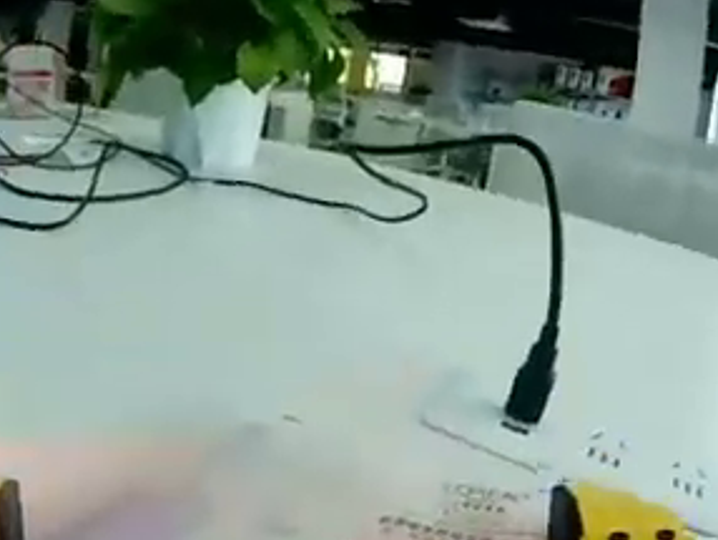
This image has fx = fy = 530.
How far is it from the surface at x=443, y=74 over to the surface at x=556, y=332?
530.2 cm
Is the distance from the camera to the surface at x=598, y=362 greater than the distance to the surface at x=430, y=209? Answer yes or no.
no
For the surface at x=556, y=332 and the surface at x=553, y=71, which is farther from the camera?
the surface at x=553, y=71
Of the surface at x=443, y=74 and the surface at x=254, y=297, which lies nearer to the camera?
the surface at x=254, y=297
